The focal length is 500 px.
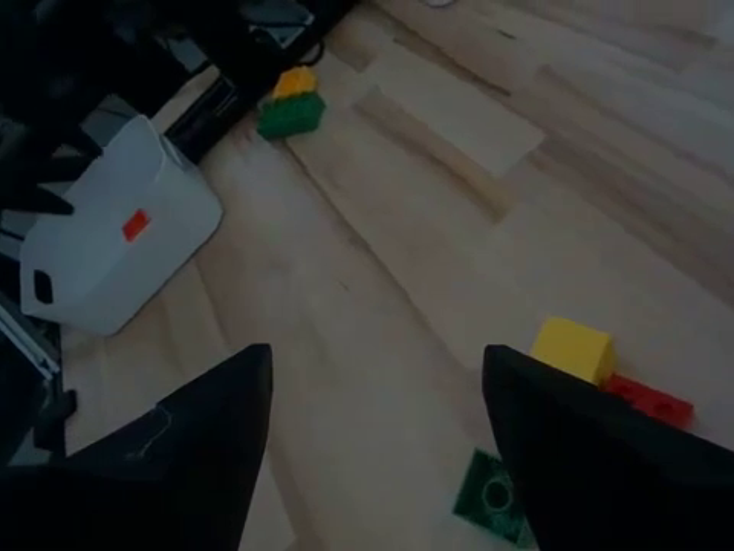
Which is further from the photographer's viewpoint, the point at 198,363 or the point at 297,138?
the point at 297,138

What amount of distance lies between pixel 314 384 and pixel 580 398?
265 millimetres

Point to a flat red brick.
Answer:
[649, 401]

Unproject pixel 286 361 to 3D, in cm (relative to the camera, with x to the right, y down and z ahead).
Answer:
(-5.8, 6.1, 35.1)

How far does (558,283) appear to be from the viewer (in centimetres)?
27.8

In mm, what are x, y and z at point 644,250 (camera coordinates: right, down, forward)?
(142, -13, 264)

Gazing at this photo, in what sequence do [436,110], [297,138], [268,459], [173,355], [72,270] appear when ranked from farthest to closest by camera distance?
[72,270]
[297,138]
[173,355]
[436,110]
[268,459]

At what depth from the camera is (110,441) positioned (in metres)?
0.061

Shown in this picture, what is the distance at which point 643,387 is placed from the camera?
219 mm

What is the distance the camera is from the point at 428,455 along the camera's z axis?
0.889 ft

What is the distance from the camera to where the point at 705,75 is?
11.45 inches

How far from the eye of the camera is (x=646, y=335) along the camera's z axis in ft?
0.805

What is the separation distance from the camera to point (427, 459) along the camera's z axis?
270 mm

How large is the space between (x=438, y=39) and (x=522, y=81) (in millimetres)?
107

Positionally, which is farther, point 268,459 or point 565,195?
point 268,459

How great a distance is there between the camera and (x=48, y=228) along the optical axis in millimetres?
509

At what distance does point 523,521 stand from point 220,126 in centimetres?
48.1

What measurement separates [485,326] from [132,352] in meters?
0.334
